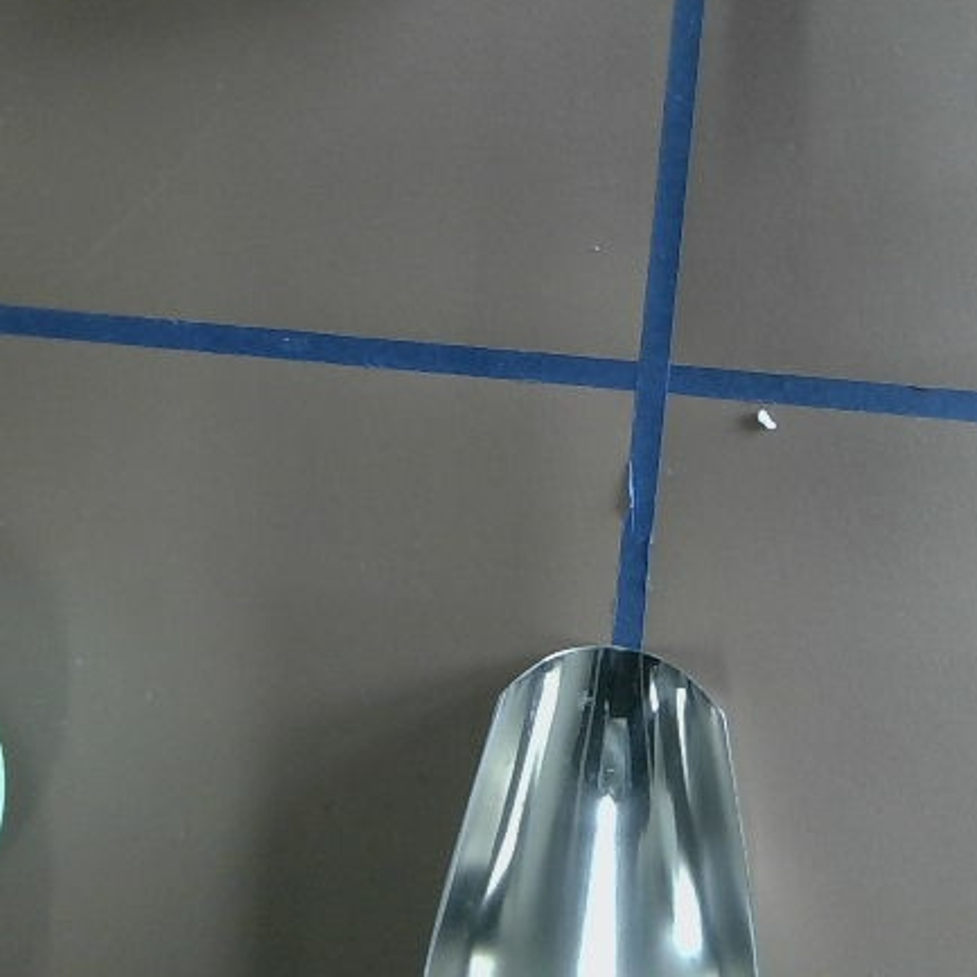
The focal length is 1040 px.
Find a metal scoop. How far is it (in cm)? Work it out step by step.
Position in the image: (601, 842)
Edges: (468, 812), (736, 812)
Span in pixels = 736 - 468 = 268 px
True span ~ 8.4 cm
Depth = focal length * true span / span in pixels = 1040 * 8.4 / 268 = 32.6 cm
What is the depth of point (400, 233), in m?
0.353
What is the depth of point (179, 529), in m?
0.350
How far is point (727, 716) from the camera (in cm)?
34.1
